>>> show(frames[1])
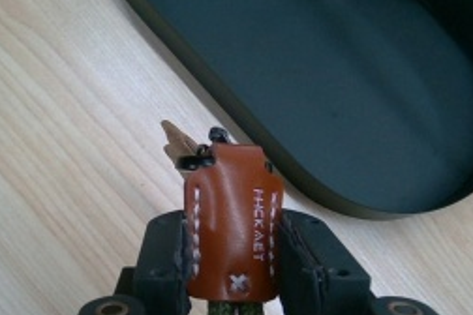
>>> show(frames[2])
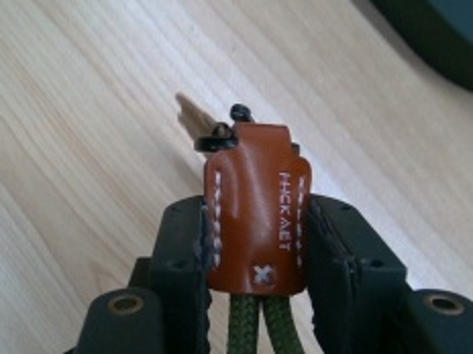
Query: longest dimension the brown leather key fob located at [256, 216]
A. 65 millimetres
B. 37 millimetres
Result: B. 37 millimetres
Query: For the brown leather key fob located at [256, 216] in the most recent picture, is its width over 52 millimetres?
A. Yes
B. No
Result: B. No
